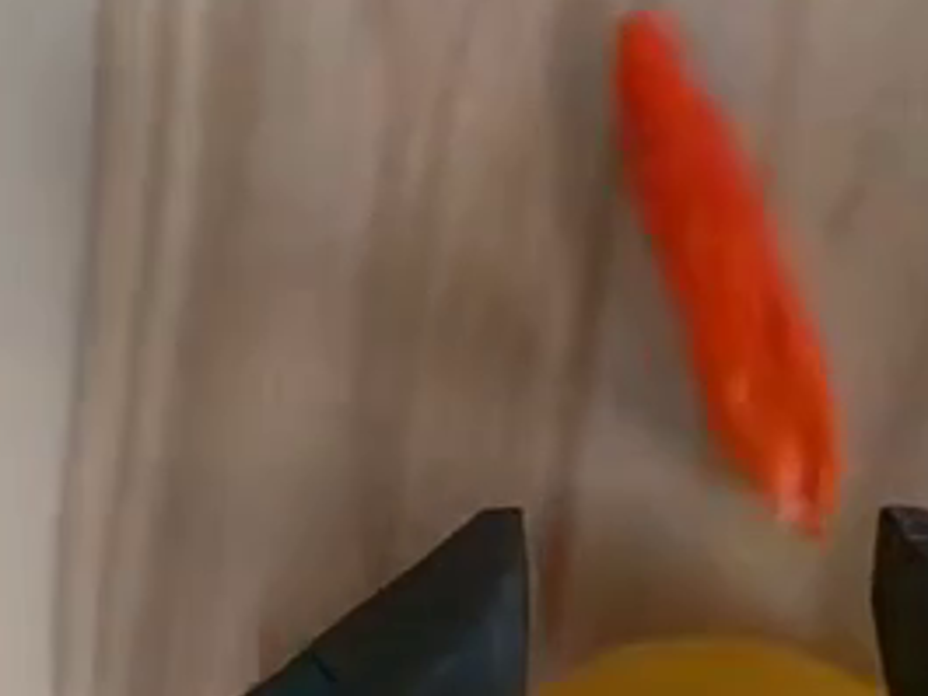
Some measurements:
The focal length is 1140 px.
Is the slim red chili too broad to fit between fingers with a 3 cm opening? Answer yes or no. no
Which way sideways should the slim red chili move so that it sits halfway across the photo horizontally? left
